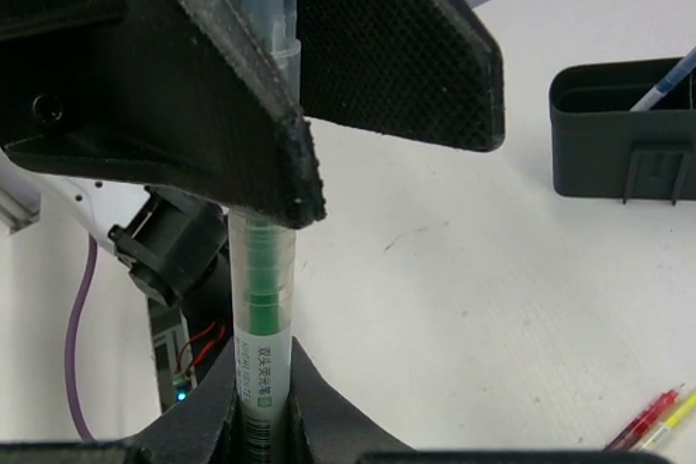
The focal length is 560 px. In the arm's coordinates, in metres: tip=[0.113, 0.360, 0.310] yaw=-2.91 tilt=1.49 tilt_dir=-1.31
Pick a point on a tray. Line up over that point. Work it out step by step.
Tray: pixel (626, 79)
Where the gripper would land: (265, 333)
Offset right in the picture ≈ 0.198 m
Offset up in the picture ≈ 0.276 m
Picture right, in the arm's axes = (cos(yaw), sin(yaw)) = (cos(-2.91), sin(-2.91)) = (-0.973, -0.230)
Picture up, in the arm's axes = (-sin(yaw), cos(yaw)) = (0.230, -0.973)
Move = offset right · picture right + offset up · picture up = 0.198 · (-0.973, -0.230) + 0.276 · (0.230, -0.973) = (-0.129, -0.314) m
Target = tip + move = (0.113, 0.360) + (-0.129, -0.314) = (-0.016, 0.046) m
Distance to move = √((-0.129)² + (-0.314)²) = 0.339 m
Already lined up (within 0.02 m)? 0.339 ≥ 0.02, so no
